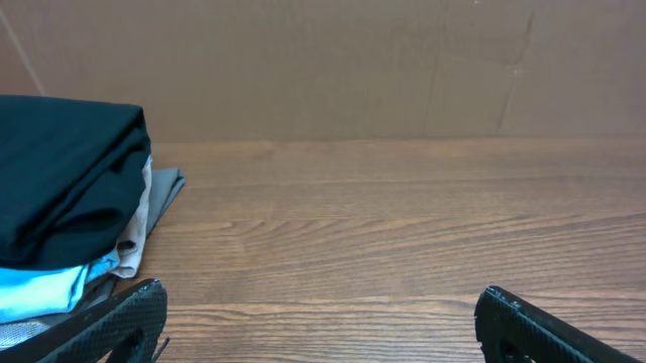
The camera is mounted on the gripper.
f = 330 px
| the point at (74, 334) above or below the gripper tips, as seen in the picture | Below. |
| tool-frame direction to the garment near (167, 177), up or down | Down. |
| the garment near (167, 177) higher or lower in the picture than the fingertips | Higher. |
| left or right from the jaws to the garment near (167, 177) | Left. |
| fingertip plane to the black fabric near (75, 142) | 0.226 meters. |
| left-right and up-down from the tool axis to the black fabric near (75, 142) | Left: 0.240 meters and down: 0.031 meters. |
